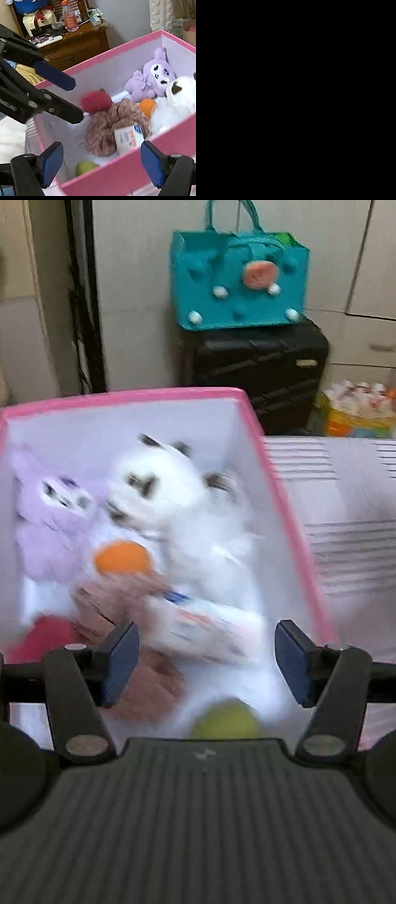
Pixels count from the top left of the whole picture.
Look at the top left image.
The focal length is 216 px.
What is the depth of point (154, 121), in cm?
30.7
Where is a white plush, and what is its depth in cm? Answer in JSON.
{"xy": [182, 96], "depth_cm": 32.0}
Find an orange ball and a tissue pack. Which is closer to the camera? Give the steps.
Orange ball: at (146, 106), depth ≈ 35.3 cm
Tissue pack: at (129, 137), depth ≈ 30.9 cm
Compare the depths: 30.9 < 35.3
Closer to the camera: tissue pack
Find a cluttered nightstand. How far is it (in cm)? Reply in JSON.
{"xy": [75, 45], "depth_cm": 107.0}
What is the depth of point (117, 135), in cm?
31.7
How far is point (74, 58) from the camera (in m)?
1.112
